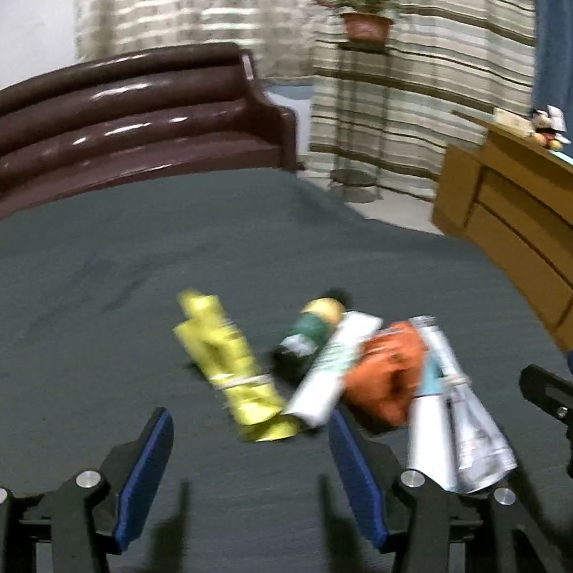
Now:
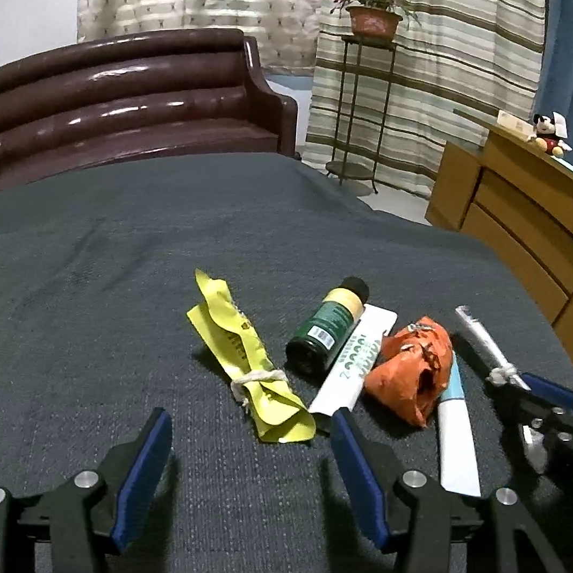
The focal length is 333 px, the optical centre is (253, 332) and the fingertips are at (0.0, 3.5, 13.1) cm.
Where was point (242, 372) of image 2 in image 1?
[226, 379]
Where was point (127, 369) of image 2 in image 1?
[127, 379]
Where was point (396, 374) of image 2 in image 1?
[368, 376]
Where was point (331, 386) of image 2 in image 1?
[307, 389]
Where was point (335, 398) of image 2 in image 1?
[312, 399]
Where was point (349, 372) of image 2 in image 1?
[326, 376]
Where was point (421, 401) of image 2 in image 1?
[397, 399]
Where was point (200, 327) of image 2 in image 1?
[190, 339]
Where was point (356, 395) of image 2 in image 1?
[334, 396]
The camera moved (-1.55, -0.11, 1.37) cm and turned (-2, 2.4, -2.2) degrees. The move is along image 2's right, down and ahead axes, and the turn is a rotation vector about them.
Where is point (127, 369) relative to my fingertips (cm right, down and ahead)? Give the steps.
Match in image 1: (127, 379)
Lens distortion: too large to triangulate
Depth ~ 16.3 cm
Right of the camera ~ -6.5 cm
Down from the camera ~ 1.9 cm
Offset = (right, down, depth) - fingertips = (-6.5, 1.9, 16.3) - (0.0, 3.5, 13.1) = (-6.5, -1.6, 3.2) cm
Between the fingers? no
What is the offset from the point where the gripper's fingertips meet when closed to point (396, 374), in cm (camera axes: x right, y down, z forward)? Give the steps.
Match in image 1: (368, 376)
Lens distortion: too large to triangulate
Depth ~ 13.2 cm
Right of the camera ~ 6.1 cm
Down from the camera ~ 1.8 cm
Offset = (right, down, depth) - fingertips = (6.1, 1.8, 13.2) - (0.0, 3.5, 13.1) = (6.1, -1.7, 0.1) cm
Between the fingers? no
